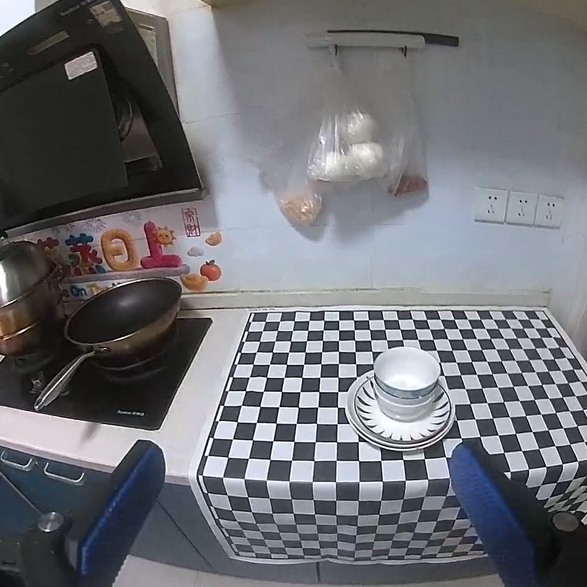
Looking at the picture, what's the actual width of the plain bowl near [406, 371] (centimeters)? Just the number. 12.3
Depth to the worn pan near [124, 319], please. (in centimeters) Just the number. 96.8
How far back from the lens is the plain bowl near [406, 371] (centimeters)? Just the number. 66.6
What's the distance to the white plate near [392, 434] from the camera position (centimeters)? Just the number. 66.3
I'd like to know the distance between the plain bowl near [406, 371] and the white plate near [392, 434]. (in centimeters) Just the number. 12.0
